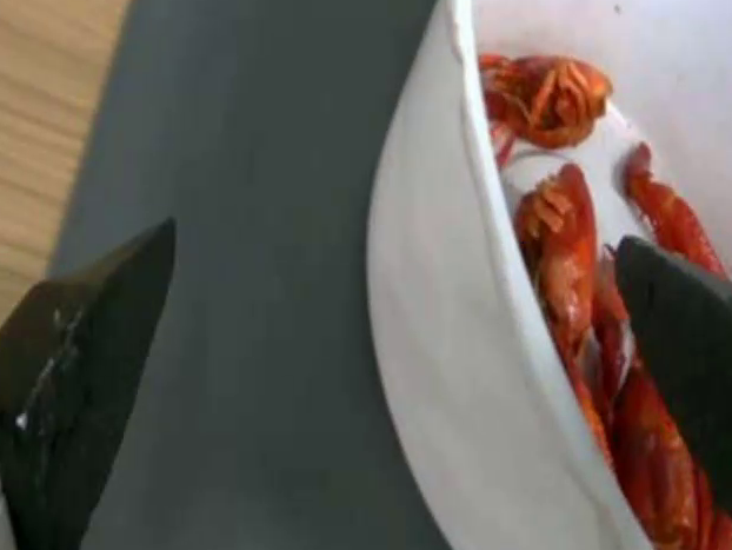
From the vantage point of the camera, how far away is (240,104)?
0.674 feet

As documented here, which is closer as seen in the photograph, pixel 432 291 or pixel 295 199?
pixel 432 291

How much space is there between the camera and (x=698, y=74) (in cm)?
23.4

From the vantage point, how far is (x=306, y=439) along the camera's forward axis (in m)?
0.181

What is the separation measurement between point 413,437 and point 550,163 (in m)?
0.115

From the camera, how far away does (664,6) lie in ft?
0.739

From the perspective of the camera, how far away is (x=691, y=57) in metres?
0.231

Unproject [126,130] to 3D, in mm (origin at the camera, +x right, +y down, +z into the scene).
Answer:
(-79, -36, 185)

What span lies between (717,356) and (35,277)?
0.555ft

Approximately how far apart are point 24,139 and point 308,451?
4.53 inches

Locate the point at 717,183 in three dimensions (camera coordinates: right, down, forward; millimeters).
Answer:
(149, -29, 246)

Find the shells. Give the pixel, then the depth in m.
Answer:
(560, 230), 0.200 m

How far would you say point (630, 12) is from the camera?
0.228 meters

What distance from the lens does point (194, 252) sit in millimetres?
182

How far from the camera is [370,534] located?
0.181 metres

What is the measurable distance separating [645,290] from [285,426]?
0.353 feet

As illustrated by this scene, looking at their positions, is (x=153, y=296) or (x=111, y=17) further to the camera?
(x=111, y=17)

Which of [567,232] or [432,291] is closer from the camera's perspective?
[432,291]
